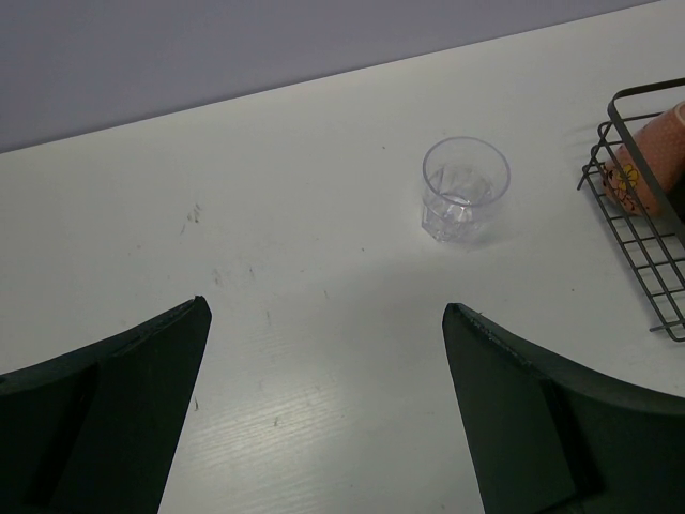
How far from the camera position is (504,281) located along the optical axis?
44.4cm

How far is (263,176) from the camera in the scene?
516 mm

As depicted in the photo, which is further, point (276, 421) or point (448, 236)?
point (448, 236)

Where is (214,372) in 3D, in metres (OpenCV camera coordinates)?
(-0.125, 0.111, 0.413)

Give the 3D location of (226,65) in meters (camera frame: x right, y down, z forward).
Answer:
(-0.146, -0.248, 0.531)

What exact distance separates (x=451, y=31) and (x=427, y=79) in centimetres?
7.6

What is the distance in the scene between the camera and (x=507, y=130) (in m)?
0.534

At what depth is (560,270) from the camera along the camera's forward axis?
0.447 meters

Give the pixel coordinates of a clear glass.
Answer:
(465,191)

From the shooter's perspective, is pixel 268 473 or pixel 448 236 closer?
pixel 268 473

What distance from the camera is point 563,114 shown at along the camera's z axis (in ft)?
1.779

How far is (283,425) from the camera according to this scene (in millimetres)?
389

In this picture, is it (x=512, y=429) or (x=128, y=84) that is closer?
(x=512, y=429)

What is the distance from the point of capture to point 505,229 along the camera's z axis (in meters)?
0.471

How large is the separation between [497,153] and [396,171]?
0.133 m

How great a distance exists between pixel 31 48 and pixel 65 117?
95 mm

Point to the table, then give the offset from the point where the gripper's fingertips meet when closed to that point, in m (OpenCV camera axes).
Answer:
[269, 215], offset (-0.078, -0.069, 0.341)

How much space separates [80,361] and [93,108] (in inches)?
22.02

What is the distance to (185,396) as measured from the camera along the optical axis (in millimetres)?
130
